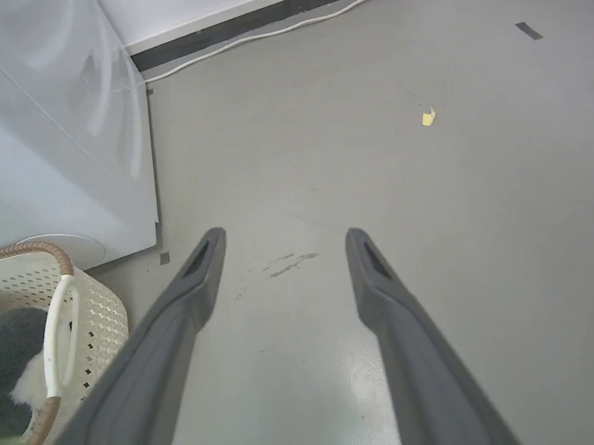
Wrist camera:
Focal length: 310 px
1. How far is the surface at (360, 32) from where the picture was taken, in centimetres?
68.1 cm
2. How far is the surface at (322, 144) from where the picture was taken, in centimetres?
54.7 cm
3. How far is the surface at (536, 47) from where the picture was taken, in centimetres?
60.2 cm
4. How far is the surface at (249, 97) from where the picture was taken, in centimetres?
62.8 cm
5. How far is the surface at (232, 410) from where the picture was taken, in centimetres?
36.3 cm
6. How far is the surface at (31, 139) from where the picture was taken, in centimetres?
25.1 cm
